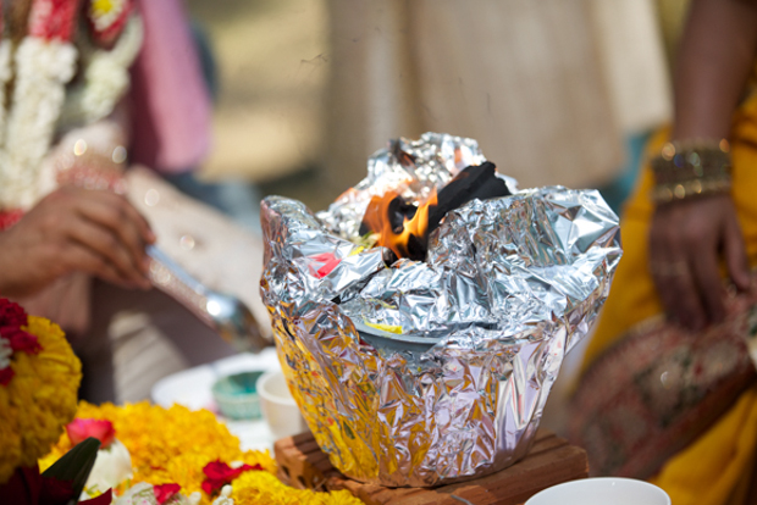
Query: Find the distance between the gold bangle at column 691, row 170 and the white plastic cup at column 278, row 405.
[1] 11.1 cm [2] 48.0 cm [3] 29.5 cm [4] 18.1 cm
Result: 2
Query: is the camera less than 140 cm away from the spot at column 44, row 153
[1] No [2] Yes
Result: 2
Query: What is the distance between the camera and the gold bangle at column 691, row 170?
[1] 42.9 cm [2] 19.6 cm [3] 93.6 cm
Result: 3
